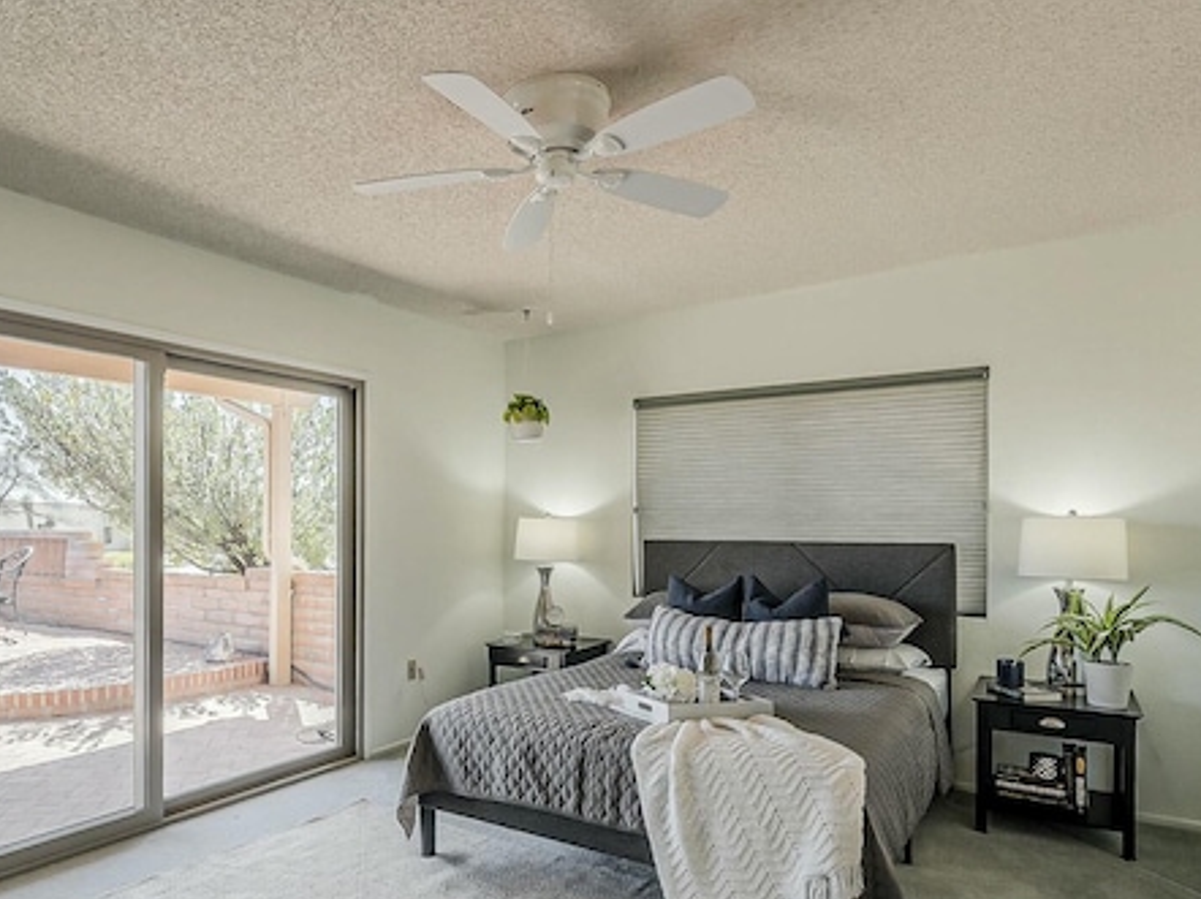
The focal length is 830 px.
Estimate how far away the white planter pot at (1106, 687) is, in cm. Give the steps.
Opposite edges: (1083, 684), (1131, 685)
Physical size ≈ 19.6 cm
Apparent size = √((1131 − 1083)² + (685 − 684)²) = 48 px
Depth = focal length × physical size / apparent size = 830 × 19.6 / 48 = 338.9 cm
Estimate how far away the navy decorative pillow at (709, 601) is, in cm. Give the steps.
Opposite edges: (666, 596), (743, 598)
Physical size ≈ 39.3 cm
Apparent size = √((743 − 666)² + (598 − 596)²) = 77 px
Depth = focal length × physical size / apparent size = 830 × 39.3 / 77 = 423.6 cm
